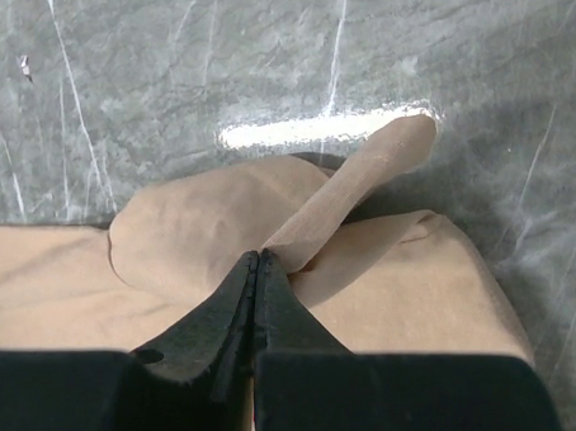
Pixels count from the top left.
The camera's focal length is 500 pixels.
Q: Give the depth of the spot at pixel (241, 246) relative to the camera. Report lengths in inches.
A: 10.6 inches.
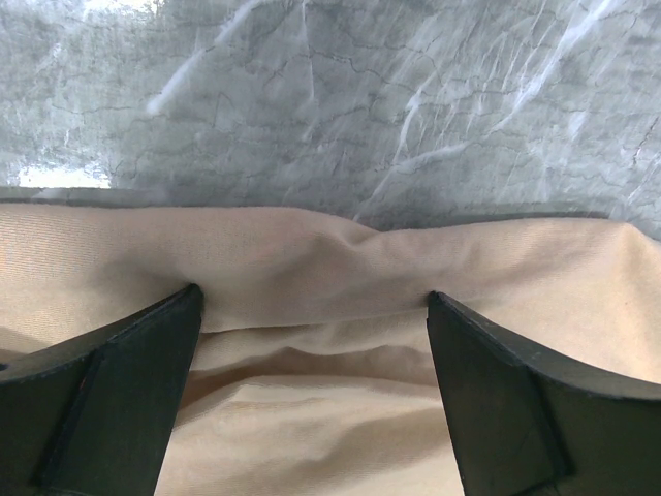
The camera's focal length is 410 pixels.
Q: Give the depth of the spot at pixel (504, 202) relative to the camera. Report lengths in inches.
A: 6.6 inches.
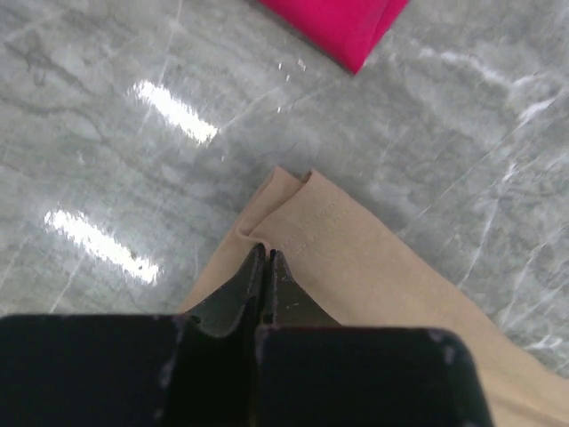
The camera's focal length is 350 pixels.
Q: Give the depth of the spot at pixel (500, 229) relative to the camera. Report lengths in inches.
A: 7.1 inches.
